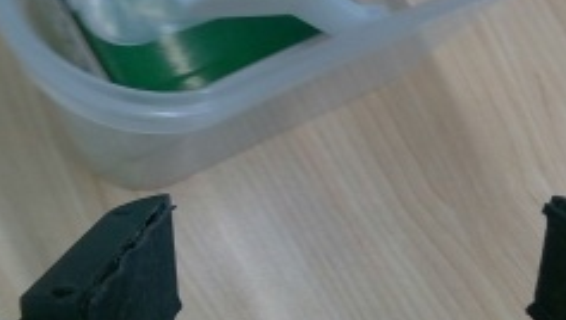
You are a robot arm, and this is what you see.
Operator: Can you measure the surface at column 390, row 60 to the box at pixel column 201, row 101? In inches, please. Answer in JSON.
Robot: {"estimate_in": 5.9}
Operator: whether the box at pixel column 201, row 101 is farther from the viewer than the surface at column 390, row 60
Answer in JSON.
Robot: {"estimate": false}
Operator: Which is more close to camera, the surface at column 189, row 290 or the surface at column 555, row 211? Answer in JSON.
Robot: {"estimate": "surface at column 555, row 211"}
Operator: distance from the surface at column 170, row 189 to the surface at column 68, row 292? In inches, please. Answer in JSON.
Robot: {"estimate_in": 5.7}
Operator: Please estimate how far the surface at column 189, row 290 lies from the surface at column 228, row 297. In inches, please. Answer in JSON.
Robot: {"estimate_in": 0.6}
